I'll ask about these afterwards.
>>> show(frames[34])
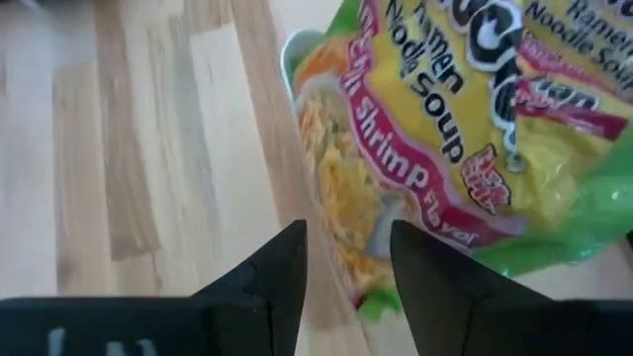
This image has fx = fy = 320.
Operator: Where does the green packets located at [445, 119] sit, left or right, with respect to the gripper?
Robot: right
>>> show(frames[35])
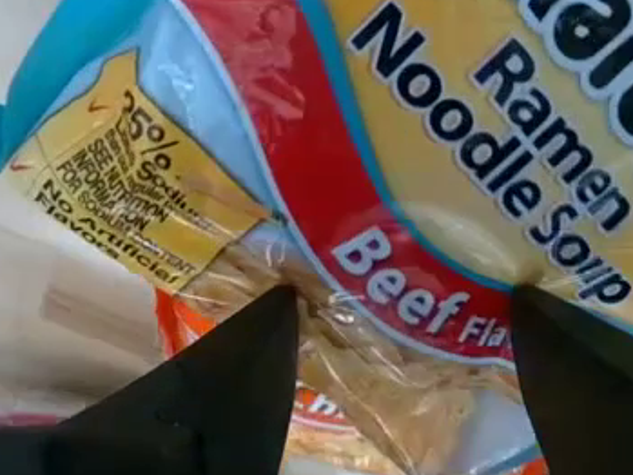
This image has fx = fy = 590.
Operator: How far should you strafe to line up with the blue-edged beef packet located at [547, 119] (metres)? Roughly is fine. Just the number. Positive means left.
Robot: -0.02
